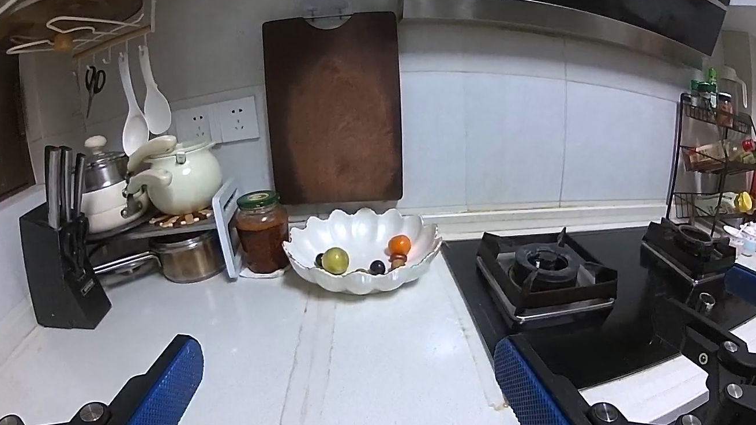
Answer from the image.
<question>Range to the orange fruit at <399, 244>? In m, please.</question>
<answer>~0.667m</answer>
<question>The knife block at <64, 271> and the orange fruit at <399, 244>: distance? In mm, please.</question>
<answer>~617mm</answer>
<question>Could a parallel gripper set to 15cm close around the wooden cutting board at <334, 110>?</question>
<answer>No</answer>
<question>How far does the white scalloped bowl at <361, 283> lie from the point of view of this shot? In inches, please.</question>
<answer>~20.8in</answer>
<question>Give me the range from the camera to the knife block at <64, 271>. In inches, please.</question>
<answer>~18.1in</answer>
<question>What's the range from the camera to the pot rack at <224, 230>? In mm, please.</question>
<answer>~598mm</answer>
